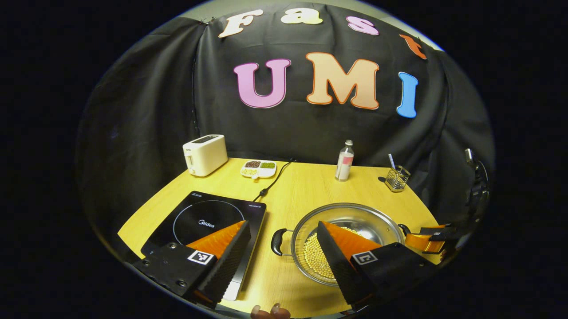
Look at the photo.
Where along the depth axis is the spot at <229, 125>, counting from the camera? Somewhere near 0.726 m.
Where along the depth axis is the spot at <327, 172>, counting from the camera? Somewhere near 0.623 m.
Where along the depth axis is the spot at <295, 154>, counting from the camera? Somewhere near 0.726 m.
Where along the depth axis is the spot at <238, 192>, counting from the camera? Somewhere near 0.481 m.
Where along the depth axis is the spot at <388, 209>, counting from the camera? Somewhere near 0.365 m.
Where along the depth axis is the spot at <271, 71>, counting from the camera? Somewhere near 0.538 m.
